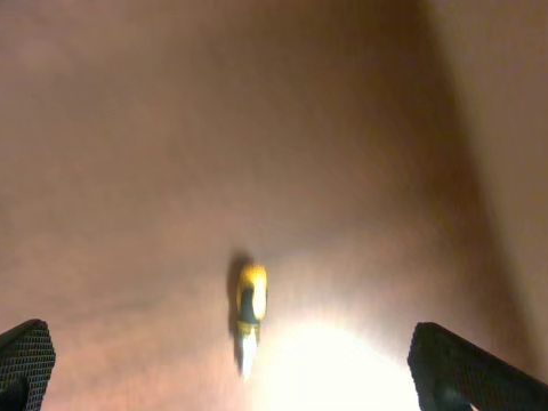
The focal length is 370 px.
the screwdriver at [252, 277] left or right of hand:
right
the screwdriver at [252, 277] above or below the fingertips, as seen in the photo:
above
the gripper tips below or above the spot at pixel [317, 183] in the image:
below
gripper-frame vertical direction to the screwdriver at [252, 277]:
down
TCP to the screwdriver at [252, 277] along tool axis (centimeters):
23.9
